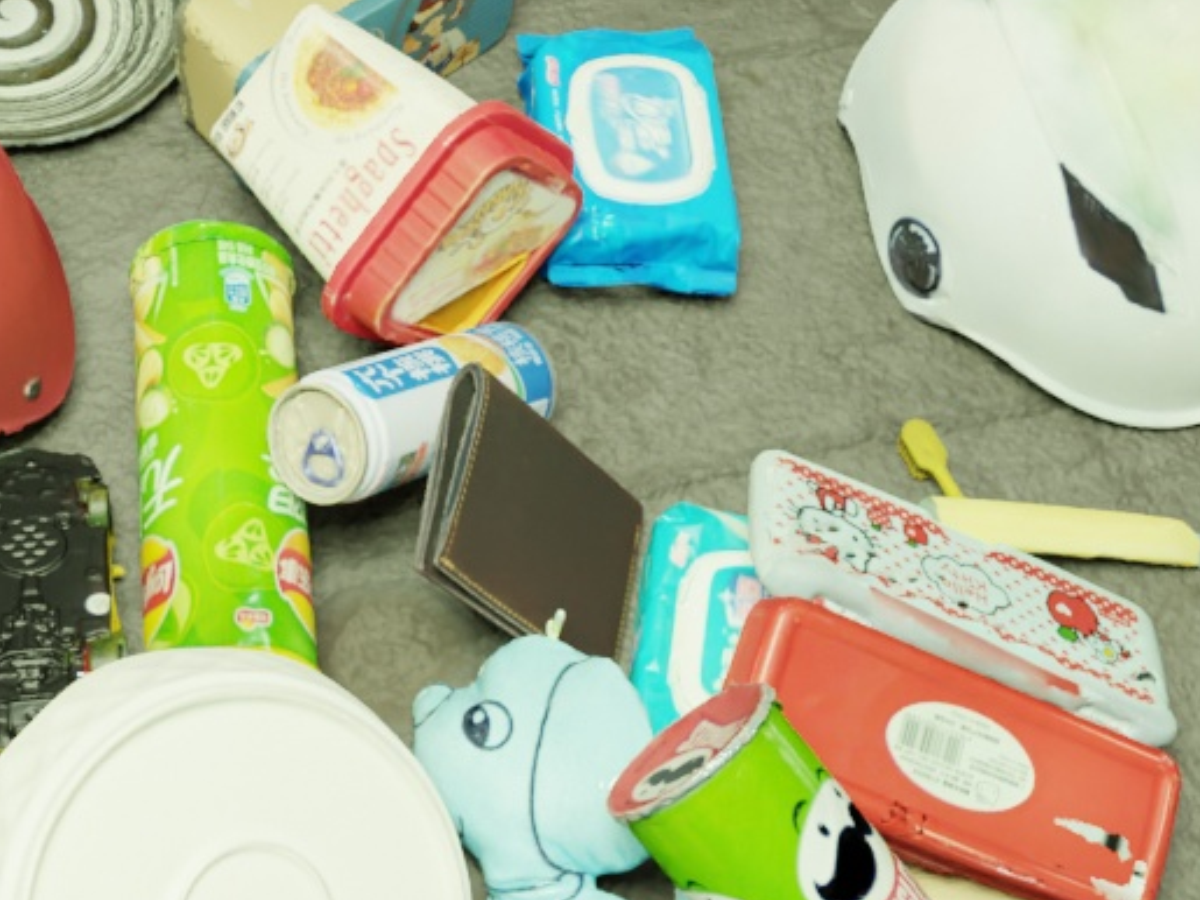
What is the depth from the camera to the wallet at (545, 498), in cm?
87.0
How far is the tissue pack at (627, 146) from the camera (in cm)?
100.2
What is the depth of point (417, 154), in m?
0.866
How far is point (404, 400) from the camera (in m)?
0.855
